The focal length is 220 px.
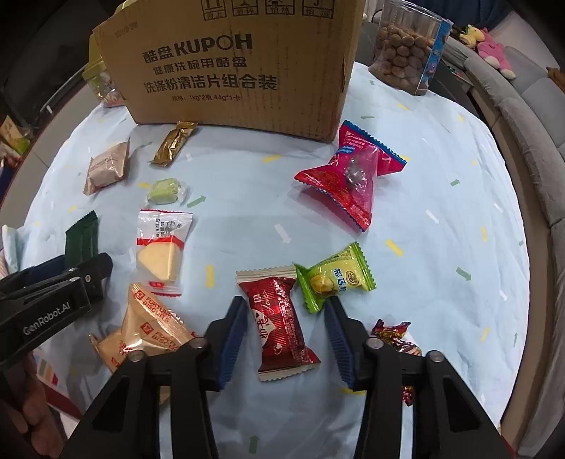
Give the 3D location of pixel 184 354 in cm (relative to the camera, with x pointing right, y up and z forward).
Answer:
(-3.8, -4.2, 6.8)

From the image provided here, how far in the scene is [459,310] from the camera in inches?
4.63

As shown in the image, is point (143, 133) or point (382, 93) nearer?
point (143, 133)

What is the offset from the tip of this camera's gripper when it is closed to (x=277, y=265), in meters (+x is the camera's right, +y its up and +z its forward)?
(-0.006, 0.023, 0.005)

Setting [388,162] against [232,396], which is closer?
[232,396]

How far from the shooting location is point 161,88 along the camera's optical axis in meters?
0.138

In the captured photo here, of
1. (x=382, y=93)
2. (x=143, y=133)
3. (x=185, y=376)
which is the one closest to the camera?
(x=185, y=376)

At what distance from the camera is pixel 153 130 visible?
18.8 centimetres

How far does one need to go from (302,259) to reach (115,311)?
0.147 m

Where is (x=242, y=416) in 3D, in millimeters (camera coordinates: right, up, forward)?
(-26, -105, 99)

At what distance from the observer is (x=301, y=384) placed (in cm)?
10.8

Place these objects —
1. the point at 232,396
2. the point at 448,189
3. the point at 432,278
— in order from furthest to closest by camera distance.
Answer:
the point at 448,189 > the point at 432,278 > the point at 232,396

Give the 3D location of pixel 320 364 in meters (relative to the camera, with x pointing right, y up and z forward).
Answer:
(0.020, -0.071, 0.112)

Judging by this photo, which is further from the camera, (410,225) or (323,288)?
(410,225)

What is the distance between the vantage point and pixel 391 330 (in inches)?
4.20

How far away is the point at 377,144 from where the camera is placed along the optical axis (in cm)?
13.7

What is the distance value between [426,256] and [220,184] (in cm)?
16.2

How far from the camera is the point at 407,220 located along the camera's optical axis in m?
0.144

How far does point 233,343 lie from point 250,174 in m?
0.120

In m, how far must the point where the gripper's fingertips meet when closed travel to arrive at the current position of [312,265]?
0.028

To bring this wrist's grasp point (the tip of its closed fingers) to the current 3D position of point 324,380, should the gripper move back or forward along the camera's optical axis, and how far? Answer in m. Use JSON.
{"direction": "back", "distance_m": 0.021}

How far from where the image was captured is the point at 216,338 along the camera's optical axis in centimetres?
8.2

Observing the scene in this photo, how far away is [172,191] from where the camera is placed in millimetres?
149

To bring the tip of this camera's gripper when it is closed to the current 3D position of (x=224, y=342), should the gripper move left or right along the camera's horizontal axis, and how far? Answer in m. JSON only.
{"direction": "left", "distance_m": 0.026}

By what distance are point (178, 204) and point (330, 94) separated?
0.138 meters

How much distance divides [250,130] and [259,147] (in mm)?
26

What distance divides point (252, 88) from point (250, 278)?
0.447ft
